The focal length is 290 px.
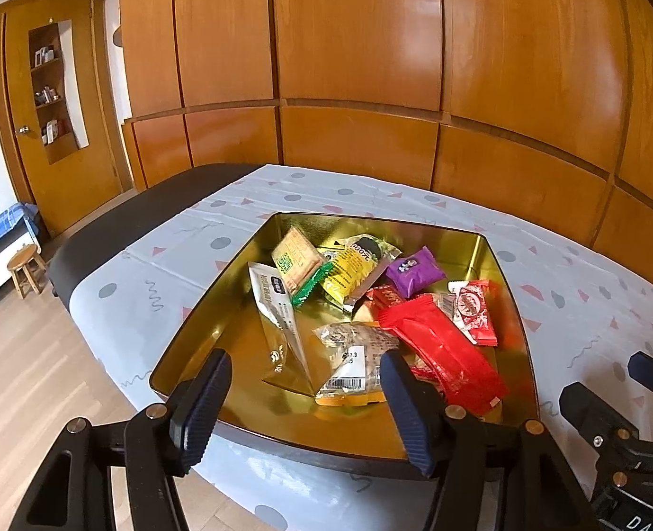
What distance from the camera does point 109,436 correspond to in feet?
0.184

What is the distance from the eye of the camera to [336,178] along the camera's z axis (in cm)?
59.1

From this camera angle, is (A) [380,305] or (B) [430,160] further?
(B) [430,160]

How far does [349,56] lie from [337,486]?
26.15 inches

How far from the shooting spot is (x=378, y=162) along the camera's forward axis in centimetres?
59.8

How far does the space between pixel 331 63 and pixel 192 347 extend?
58.7 cm

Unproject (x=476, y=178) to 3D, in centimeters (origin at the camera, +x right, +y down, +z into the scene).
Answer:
(30.1, -17.3, 51.0)

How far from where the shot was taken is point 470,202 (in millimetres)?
542

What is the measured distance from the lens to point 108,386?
693mm

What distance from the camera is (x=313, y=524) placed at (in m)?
0.138

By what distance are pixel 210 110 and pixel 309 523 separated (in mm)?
908

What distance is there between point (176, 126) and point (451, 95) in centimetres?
82.5

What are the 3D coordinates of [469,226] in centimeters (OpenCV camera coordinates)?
(23.4, -6.5, 43.3)

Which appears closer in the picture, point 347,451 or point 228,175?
point 347,451

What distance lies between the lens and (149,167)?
98.9 centimetres

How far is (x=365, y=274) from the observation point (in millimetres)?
308

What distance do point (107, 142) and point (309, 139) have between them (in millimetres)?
2142

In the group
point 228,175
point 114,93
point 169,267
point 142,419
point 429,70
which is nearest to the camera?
point 142,419

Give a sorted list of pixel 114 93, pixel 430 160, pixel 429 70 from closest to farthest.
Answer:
1. pixel 429 70
2. pixel 430 160
3. pixel 114 93

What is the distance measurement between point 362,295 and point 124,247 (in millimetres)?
388

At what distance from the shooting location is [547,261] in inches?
14.30

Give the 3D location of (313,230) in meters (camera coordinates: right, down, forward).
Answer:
(-0.017, -0.045, 0.375)

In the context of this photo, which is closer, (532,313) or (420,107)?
(532,313)
